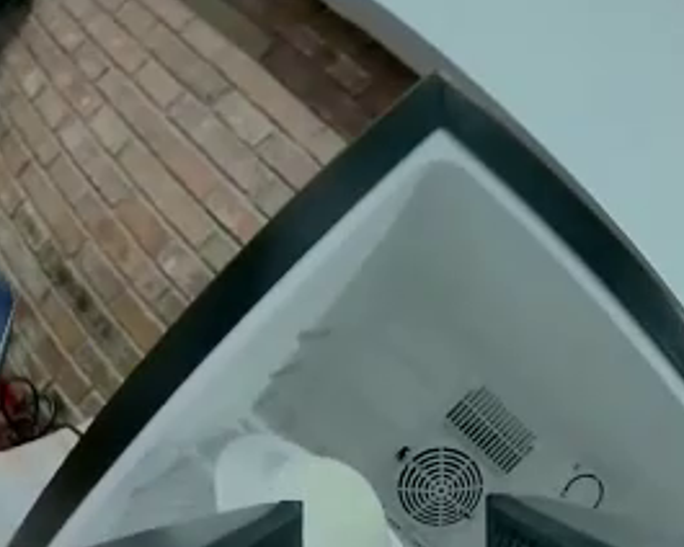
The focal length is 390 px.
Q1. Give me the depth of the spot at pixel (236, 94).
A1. About 61.9 centimetres.

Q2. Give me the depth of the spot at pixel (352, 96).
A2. About 59.5 centimetres.

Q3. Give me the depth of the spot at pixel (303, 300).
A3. About 17.4 centimetres.

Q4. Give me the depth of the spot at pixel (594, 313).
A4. About 14.3 centimetres.

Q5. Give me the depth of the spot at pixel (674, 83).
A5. About 41.7 centimetres.

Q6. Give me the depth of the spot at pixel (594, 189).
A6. About 41.6 centimetres.

